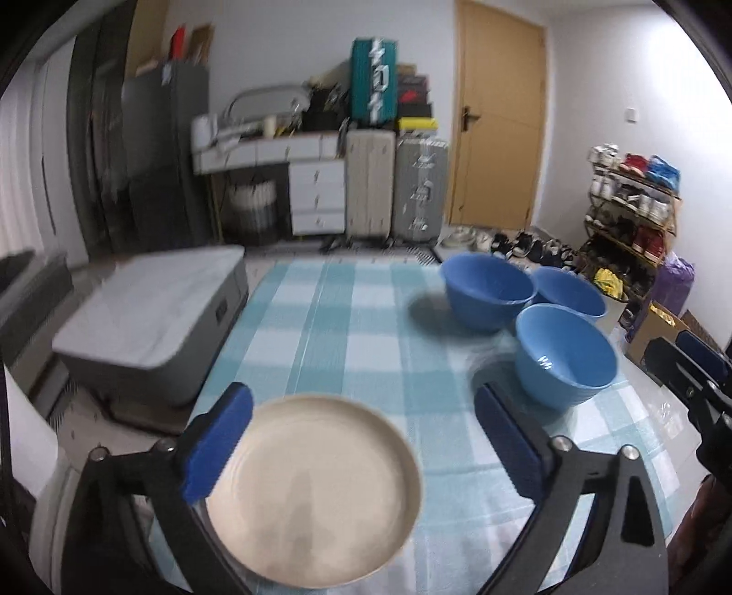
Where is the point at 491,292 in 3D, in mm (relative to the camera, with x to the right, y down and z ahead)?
(245, -22, 500)

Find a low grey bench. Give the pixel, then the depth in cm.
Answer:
(147, 315), 60.2 cm

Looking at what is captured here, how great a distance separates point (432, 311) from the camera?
0.496m

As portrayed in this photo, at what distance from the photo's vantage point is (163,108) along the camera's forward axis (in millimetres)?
1118

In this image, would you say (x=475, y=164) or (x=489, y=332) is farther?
(x=475, y=164)

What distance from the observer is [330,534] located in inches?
7.48

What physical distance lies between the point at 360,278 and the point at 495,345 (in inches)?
11.77

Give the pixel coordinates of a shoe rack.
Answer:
(632, 214)

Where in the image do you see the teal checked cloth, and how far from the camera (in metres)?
[348,320], 0.467 metres

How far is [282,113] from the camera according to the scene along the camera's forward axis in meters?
1.652

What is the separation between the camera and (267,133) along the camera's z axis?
142.2 cm

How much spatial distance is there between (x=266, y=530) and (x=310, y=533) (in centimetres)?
4.1

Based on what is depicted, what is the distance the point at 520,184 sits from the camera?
6.988ft

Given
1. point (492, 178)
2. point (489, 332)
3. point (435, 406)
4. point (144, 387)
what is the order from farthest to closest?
point (492, 178) > point (144, 387) > point (489, 332) > point (435, 406)

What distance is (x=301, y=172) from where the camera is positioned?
1.567 meters

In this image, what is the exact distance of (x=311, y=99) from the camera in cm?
136.6

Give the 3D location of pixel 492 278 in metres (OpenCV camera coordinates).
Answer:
(0.248, -0.049, 0.495)

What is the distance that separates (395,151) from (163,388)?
65.92 inches

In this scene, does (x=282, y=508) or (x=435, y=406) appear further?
(x=435, y=406)

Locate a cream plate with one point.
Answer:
(316,494)

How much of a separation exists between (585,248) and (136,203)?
3233 millimetres
